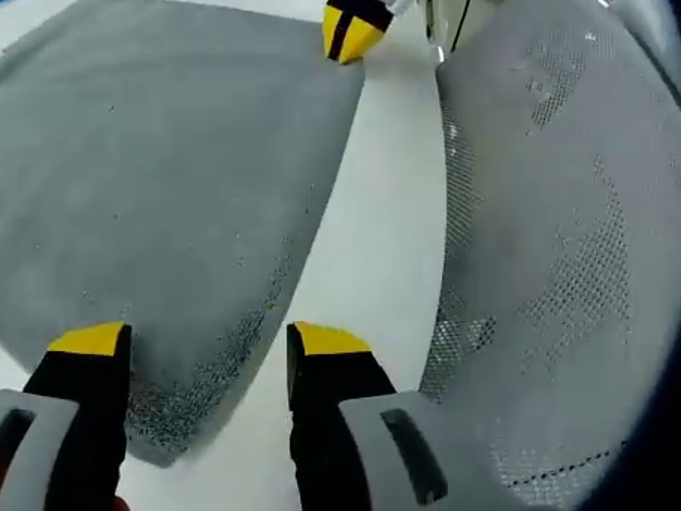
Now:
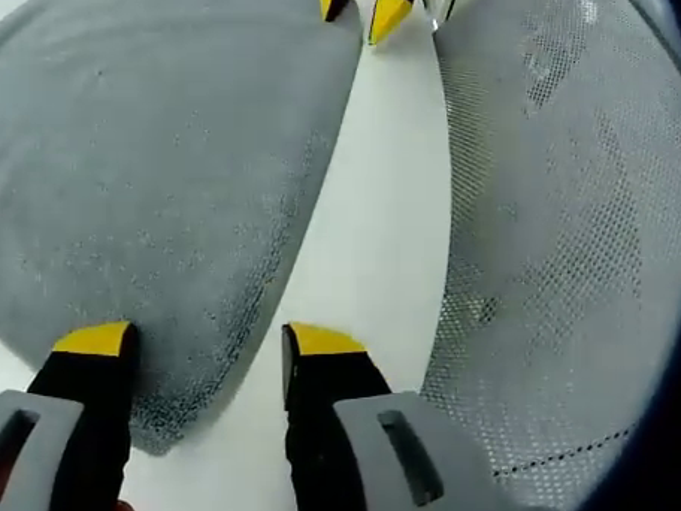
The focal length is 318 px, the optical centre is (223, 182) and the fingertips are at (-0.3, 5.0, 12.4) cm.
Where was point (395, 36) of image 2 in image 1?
[395, 70]
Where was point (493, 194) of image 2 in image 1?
[488, 220]
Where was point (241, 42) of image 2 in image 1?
[247, 80]
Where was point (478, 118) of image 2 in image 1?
[477, 146]
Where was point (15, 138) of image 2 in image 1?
[29, 163]
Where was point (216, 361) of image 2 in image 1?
[219, 380]
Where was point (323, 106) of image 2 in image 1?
[324, 143]
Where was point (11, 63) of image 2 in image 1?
[24, 88]
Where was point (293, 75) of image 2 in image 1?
[296, 113]
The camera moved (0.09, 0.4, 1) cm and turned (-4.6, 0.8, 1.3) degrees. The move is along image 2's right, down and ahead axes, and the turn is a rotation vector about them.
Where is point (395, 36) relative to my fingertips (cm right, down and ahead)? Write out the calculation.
Same point in image 1: (395, 70)
Lens distortion: too large to triangulate
Depth: about 23.6 cm
Right of the camera: about 15.6 cm
Down from the camera: about -13.3 cm
From the fingertips = (right, down, depth) - fingertips = (15.6, -13.3, 23.6) - (-0.3, 5.0, 12.4) = (15.9, -18.3, 11.2) cm
Between the fingers? no
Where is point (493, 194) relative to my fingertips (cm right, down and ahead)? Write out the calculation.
Same point in image 1: (488, 220)
Lens distortion: too large to triangulate
Depth: about 13.7 cm
Right of the camera: about 16.0 cm
Down from the camera: about 0.7 cm
From the fingertips = (right, down, depth) - fingertips = (16.0, 0.7, 13.7) - (-0.3, 5.0, 12.4) = (16.3, -4.3, 1.3) cm
Between the fingers? no
